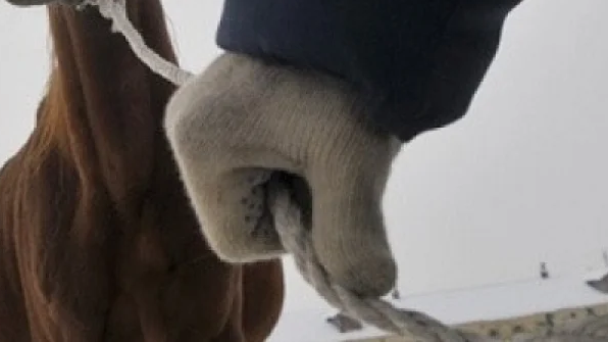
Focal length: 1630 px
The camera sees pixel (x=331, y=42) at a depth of 76 cm.
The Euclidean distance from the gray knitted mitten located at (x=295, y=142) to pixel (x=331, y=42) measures 5 cm.
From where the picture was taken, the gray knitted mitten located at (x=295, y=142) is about 76 cm away.
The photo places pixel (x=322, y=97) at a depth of 77 cm.
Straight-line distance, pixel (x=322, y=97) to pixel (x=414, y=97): 4 cm.
